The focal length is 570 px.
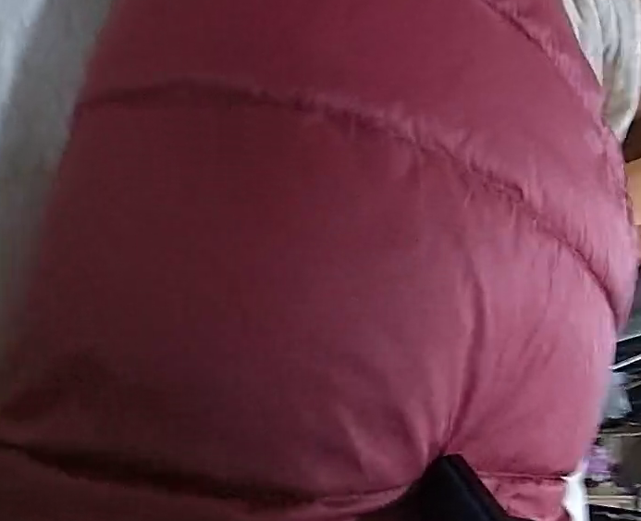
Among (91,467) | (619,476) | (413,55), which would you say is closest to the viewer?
(91,467)

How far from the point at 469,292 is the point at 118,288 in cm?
6.5

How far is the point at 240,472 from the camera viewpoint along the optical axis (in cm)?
8.7

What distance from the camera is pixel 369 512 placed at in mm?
102

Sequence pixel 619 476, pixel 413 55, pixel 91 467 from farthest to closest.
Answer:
pixel 619 476, pixel 413 55, pixel 91 467

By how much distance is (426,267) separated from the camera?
0.337 feet

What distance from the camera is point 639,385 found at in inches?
183.16

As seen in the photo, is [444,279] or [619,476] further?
[619,476]

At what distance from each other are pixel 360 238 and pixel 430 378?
29 millimetres

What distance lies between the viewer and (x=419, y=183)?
105 millimetres

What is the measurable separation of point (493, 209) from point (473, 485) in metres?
0.06

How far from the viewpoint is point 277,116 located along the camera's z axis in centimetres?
9.7

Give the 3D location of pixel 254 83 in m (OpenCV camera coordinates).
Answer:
(-0.011, -0.031, 0.098)

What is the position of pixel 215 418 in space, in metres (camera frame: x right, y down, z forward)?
(-0.016, 0.025, 0.087)

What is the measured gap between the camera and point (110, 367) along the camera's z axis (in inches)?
3.42

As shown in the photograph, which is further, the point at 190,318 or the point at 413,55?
the point at 413,55

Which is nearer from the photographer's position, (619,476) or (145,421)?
(145,421)

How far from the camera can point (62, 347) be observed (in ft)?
0.29

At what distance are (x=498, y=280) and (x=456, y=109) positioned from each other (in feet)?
0.12

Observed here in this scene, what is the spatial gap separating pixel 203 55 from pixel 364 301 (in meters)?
0.05

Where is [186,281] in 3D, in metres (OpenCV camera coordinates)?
(-0.021, 0.003, 0.089)

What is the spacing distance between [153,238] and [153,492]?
0.04 m

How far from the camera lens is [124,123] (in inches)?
3.94
